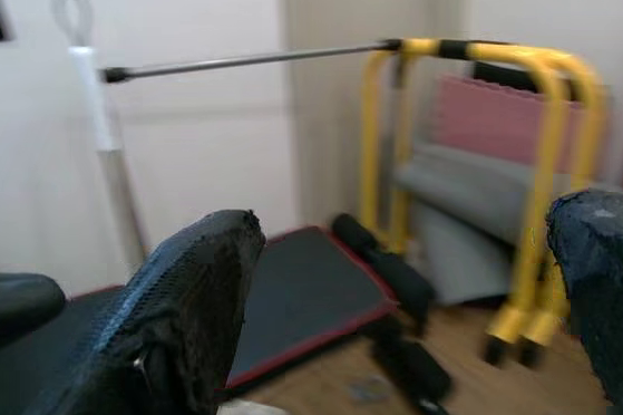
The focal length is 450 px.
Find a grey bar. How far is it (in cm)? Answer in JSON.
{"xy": [303, 54], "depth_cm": 91.2}
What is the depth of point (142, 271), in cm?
7.2
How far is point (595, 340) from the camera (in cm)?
8.1
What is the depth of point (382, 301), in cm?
67.9
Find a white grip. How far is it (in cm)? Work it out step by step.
Location: (107, 140)
Edges: (81, 46), (110, 150)
Size in pixels = sqrt((110 - 81)^2 + (150 - 46)^2) = 108 px
Actual size ≈ 14.9 cm
Depth = focal length * actual size / size in pixels = 450 * 14.9 / 108 = 62.1 cm
